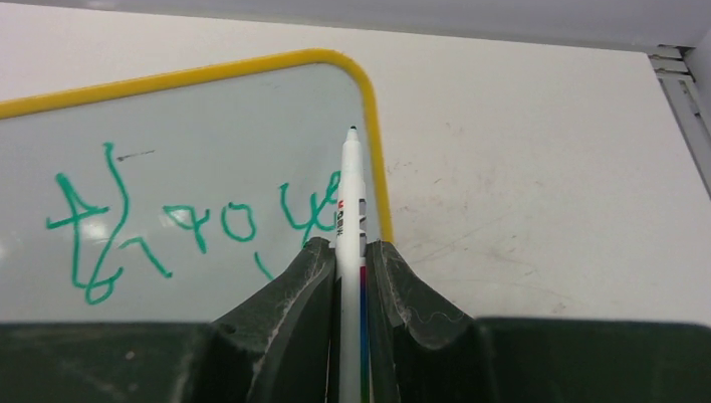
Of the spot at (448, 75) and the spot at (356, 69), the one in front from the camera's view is the spot at (356, 69).
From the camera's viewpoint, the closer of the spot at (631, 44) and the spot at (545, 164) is the spot at (545, 164).
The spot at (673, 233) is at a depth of 422 millimetres.
